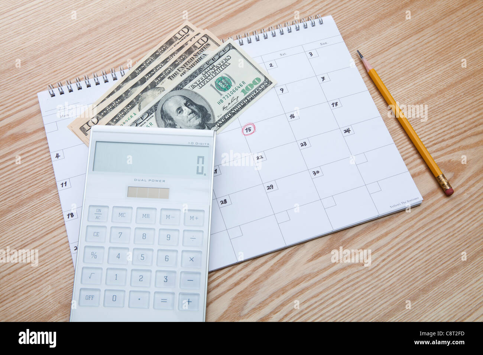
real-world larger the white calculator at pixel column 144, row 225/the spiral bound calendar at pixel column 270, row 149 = the spiral bound calendar
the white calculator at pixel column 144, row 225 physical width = 12.0 centimetres
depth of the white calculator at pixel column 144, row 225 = 40.4 centimetres
